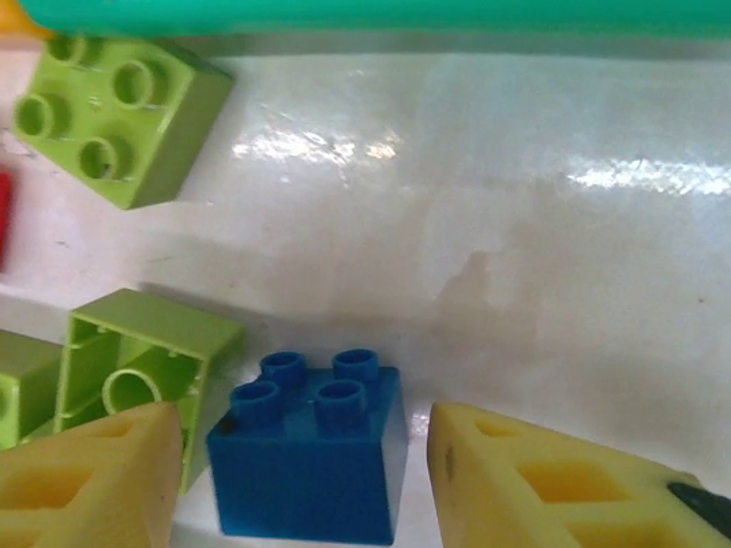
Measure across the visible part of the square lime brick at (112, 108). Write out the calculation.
True size ≈ 3.5 cm
Opposite edges: (37, 69), (197, 152)
Size in the image = √((197 - 37)² + (152 - 69)²) = 180 px
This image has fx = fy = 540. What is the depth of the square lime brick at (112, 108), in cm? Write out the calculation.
Depth = focal length × true size / size in the image = 540 × 3.5 / 180 = 10.5 cm
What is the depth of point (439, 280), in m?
0.110
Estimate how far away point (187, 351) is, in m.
0.105
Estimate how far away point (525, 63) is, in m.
0.100
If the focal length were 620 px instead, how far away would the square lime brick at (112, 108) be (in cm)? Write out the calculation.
Depth = focal length × true size / size in the image = 620 × 3.5 / 180 = 12.1 cm
